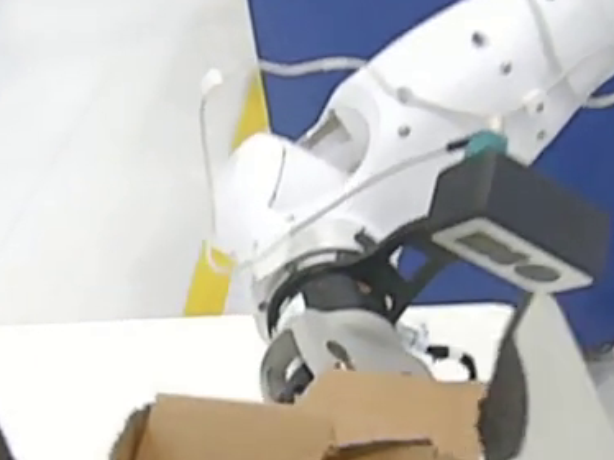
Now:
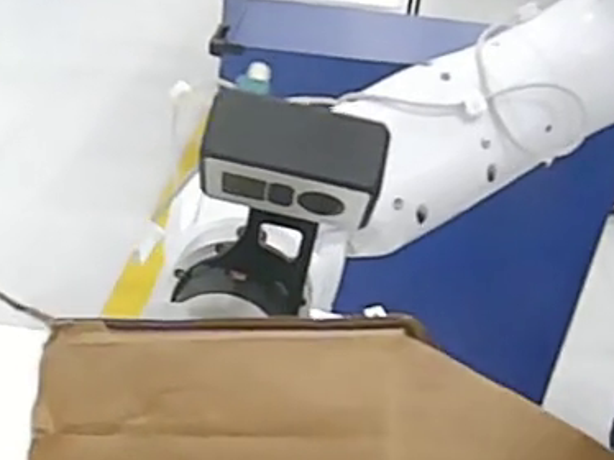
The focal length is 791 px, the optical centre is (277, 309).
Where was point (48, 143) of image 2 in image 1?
[118, 106]
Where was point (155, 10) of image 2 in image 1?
out of view
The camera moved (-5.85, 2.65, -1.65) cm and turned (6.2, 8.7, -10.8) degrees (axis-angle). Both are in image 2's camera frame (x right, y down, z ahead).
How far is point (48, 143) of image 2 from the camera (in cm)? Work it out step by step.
Same point in image 1: (118, 106)
Lens distortion: small
With the camera's turn undone = (118, 106) rotated by (-6.2, -8.7, 10.8) degrees = (29, 151)
Parallax in x = 29 - 48 = -19 px
Pixels from centre = 29 - 277 = -248 px
Depth = (focal length × move right - pixels from centre × move ahead) / parallax = (791 × (-5.85) - (-248) × (-1.65)) / (-19) = (-4627.35 - 409.2) / (-19) = -5036.55 / (-19) = 265.1 cm
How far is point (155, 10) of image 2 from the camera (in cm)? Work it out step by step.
Same point in image 1: out of view, so can't triangulate
Depth by eye ≈ 403.0 cm
